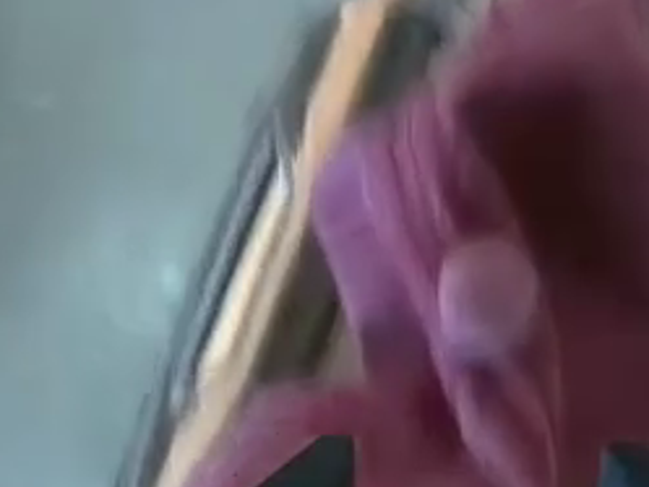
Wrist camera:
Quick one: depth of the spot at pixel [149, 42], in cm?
137.0 cm.
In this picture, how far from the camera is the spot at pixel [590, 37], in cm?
14.7 cm.
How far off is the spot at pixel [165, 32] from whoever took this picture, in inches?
53.8 in.
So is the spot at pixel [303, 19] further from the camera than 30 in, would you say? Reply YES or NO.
YES.
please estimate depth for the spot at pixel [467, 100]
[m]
0.141 m.
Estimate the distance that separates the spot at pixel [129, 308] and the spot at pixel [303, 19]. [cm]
50.0 cm.
